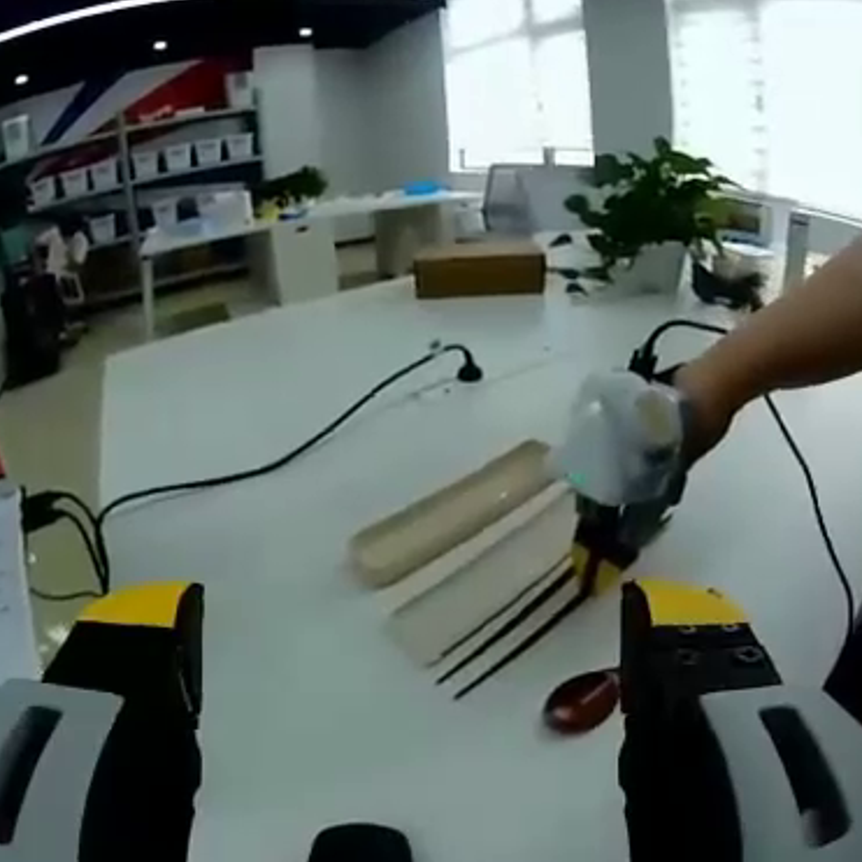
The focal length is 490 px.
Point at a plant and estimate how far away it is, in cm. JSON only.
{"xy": [665, 196], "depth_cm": 99.7}
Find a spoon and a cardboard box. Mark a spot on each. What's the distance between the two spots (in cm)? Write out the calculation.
Spoon: at (582, 700), depth ≈ 25.3 cm
Cardboard box: at (475, 266), depth ≈ 108.6 cm
Offset across the image ≈ 43.4 cm
Depth offset = 108.6 - 25.3 = 83.3 cm
Distance = √(offset across the image² + depth offset²) = √(43.4² + 83.3²) = 93.9 cm
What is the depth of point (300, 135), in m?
5.166
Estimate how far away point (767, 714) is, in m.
0.048
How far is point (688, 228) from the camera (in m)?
1.003
